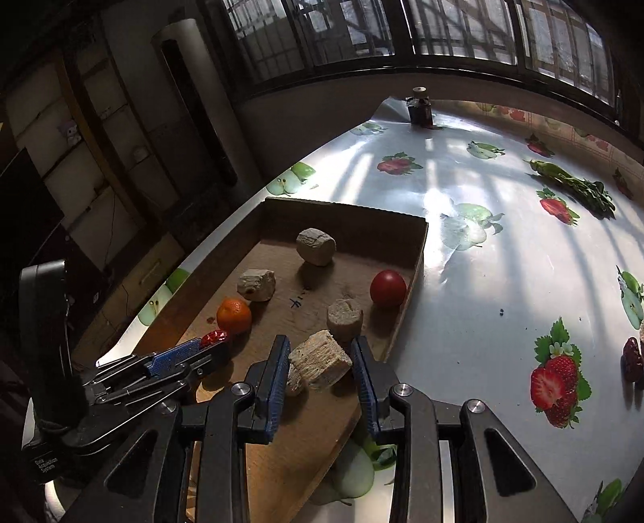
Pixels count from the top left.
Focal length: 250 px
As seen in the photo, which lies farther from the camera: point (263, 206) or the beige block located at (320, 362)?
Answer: Point (263, 206)
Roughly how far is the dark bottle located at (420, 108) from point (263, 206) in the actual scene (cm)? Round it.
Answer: 44 centimeters
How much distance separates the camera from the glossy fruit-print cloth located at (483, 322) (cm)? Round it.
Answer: 16 centimeters
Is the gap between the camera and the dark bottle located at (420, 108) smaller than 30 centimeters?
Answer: Nope
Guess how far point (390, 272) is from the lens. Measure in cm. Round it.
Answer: 19 centimeters
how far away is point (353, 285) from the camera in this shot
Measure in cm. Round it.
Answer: 22 centimeters
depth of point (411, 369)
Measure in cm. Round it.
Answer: 16 centimeters
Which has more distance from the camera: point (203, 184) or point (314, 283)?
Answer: Point (203, 184)
